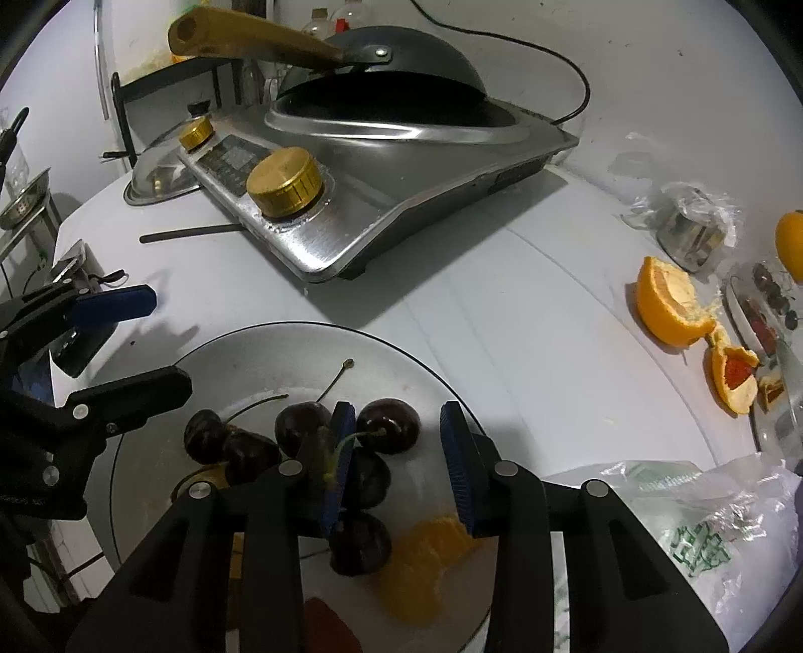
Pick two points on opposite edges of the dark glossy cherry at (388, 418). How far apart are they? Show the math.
True span: about 2.2 cm
Edge pixels: (388, 398), (388, 454)
Span in pixels = 454 - 398 = 56 px
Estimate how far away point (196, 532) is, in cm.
4.9
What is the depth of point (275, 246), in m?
0.15
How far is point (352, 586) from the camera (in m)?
0.10
